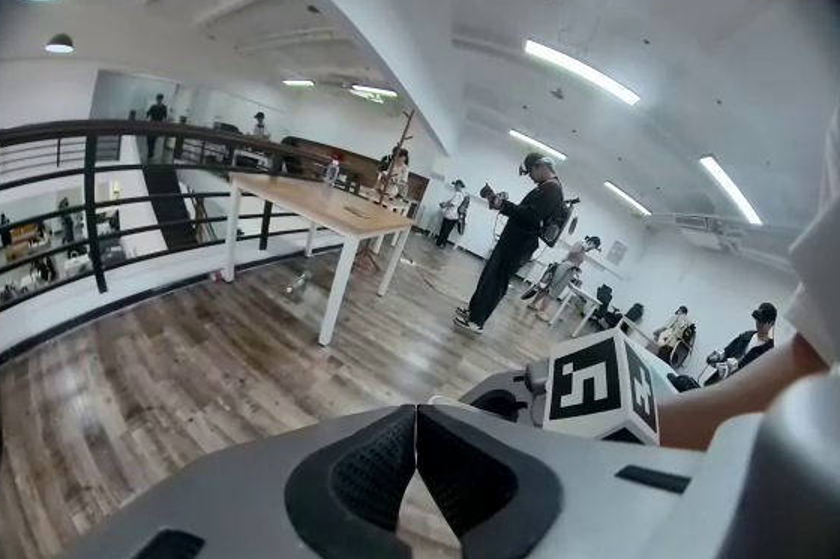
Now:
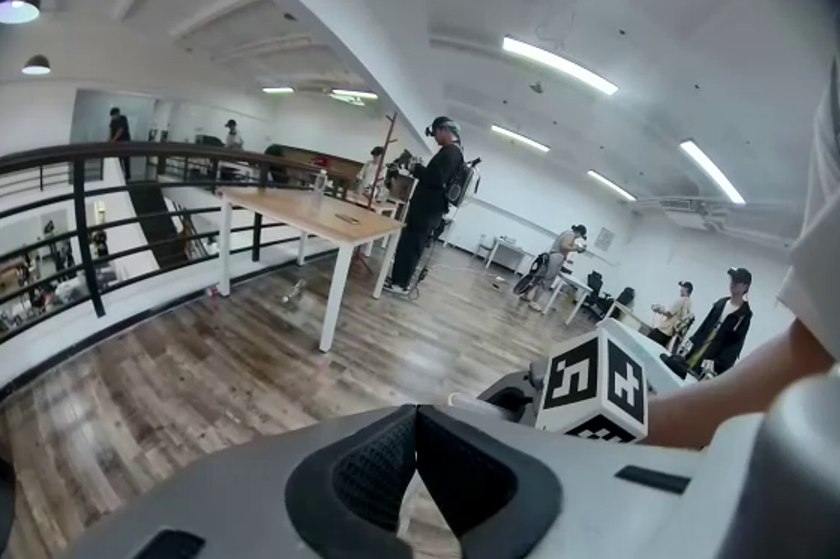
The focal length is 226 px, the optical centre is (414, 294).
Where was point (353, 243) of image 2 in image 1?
[359, 236]
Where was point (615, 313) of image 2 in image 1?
[623, 328]
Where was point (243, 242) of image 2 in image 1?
[252, 229]
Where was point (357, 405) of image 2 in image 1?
[352, 402]
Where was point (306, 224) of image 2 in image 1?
[314, 213]
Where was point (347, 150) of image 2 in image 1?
[363, 146]
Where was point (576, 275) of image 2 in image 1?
[586, 287]
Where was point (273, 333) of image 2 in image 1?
[273, 322]
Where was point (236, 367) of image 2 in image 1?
[232, 354]
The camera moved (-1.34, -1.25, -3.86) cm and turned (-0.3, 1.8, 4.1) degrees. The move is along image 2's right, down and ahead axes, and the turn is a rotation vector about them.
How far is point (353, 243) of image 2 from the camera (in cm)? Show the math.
In image 1: (359, 236)
Lens distortion: small
Corrected for the turn = (359, 236) rotated by (0.3, -1.8, -4.1) degrees = (347, 239)
Disparity in x = 347 − 353 = -6 px, too small to triangulate
Depth ≈ 107.0 cm
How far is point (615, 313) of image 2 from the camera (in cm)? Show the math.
In image 1: (623, 328)
Lens distortion: too large to triangulate
Depth ≈ 434.6 cm
